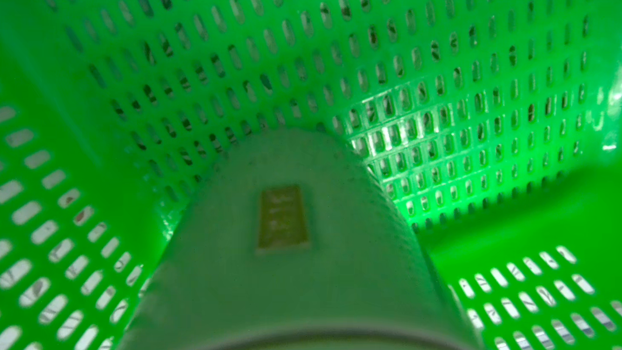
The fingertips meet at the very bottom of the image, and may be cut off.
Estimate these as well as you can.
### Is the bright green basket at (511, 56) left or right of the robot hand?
Right.

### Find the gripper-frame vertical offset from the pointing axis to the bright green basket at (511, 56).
Up 77 millimeters.

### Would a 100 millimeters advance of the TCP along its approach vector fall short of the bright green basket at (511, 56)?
No.

